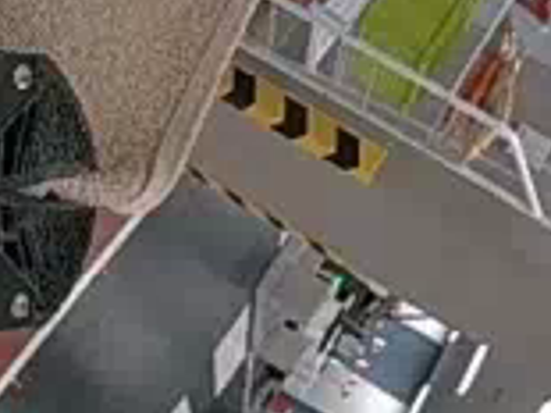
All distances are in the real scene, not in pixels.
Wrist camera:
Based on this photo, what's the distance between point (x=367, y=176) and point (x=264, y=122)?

0.37 m

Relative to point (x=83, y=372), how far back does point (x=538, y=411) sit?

3.08 m

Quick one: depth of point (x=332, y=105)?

2.30 m

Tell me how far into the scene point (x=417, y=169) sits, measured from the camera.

2.36 m

